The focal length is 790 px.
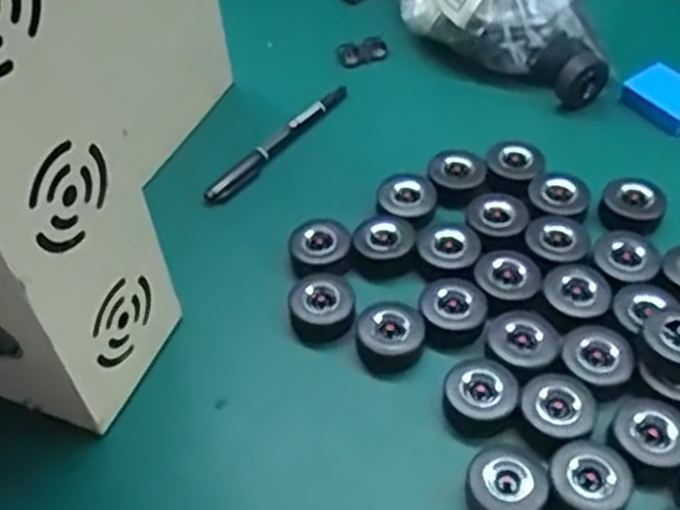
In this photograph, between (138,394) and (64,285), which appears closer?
(64,285)

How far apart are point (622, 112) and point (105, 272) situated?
1.270 feet

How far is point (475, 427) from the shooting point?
406mm

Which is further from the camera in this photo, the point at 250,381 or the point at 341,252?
the point at 341,252

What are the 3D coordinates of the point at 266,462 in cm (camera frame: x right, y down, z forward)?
(-3.8, 10.7, 40.8)

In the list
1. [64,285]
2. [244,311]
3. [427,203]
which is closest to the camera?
[64,285]

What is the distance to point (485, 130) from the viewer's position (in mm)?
600

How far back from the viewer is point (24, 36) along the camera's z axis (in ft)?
0.921

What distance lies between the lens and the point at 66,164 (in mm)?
319

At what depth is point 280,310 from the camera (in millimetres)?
448

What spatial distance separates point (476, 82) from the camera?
59.9 centimetres

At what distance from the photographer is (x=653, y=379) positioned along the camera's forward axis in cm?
40.5

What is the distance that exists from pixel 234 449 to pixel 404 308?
120mm

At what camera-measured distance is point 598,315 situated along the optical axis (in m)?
0.434

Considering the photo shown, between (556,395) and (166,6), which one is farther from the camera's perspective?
(166,6)

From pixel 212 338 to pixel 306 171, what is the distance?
16.4cm

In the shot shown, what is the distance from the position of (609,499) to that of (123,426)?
24.4cm

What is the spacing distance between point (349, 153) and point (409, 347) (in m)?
0.201

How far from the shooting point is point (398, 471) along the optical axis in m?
0.401

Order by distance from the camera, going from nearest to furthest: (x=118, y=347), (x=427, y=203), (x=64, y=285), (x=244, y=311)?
(x=64, y=285), (x=118, y=347), (x=244, y=311), (x=427, y=203)

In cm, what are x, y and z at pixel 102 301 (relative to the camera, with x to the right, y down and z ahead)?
(-11.3, 2.2, 37.3)

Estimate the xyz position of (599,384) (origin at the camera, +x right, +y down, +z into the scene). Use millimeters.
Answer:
(132, 66, 405)

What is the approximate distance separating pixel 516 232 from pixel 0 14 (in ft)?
1.021
